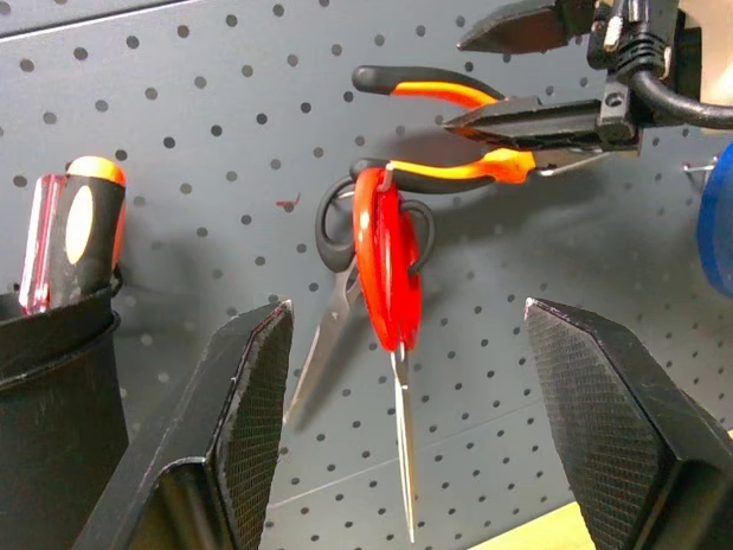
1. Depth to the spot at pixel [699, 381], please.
Approximately 36.7 centimeters.
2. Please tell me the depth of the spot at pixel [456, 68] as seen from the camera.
It's about 26.4 centimeters away.
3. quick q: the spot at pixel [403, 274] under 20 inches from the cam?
yes
